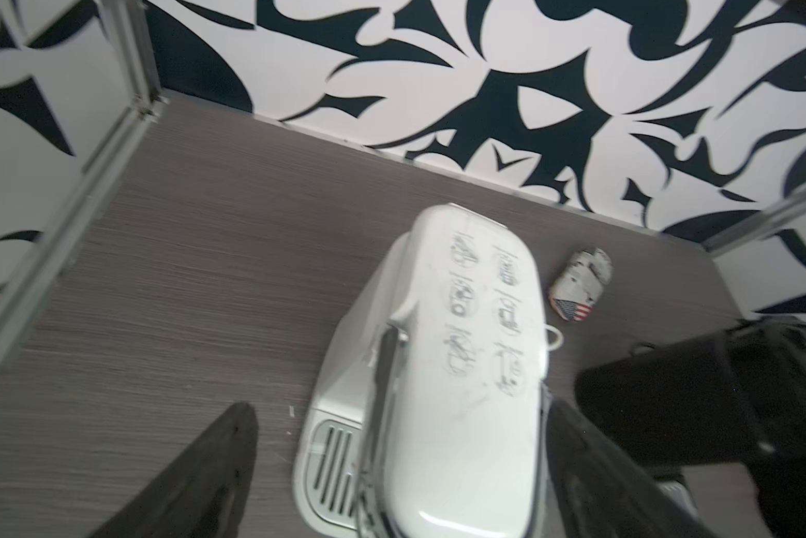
State the distance between the gripper fingertips and the white coffee machine at (457, 384). Measure in inches. Reply in plain English. 3.5 in away.
